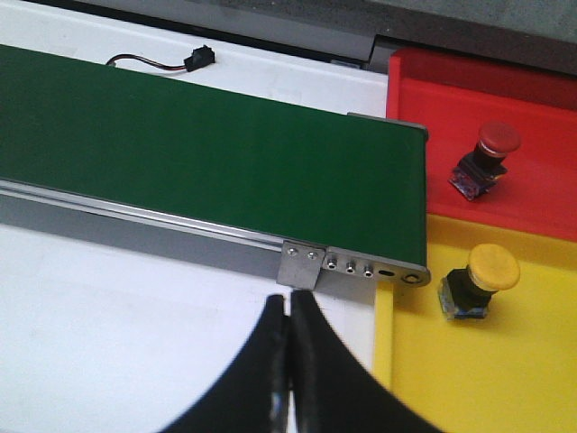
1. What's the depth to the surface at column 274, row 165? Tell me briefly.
Estimated at 14.8 in.
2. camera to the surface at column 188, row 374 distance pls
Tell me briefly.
Roughly 13.3 in from the viewpoint.
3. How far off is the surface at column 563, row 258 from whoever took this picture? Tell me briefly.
Roughly 16.3 in.
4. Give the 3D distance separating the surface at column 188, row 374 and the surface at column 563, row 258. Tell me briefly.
Roughly 13.7 in.
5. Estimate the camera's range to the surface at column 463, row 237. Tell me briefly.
16.5 in or so.
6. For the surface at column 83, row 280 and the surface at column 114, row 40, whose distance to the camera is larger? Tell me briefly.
That's the surface at column 114, row 40.
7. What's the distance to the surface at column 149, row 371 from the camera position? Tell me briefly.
The depth is 13.2 in.
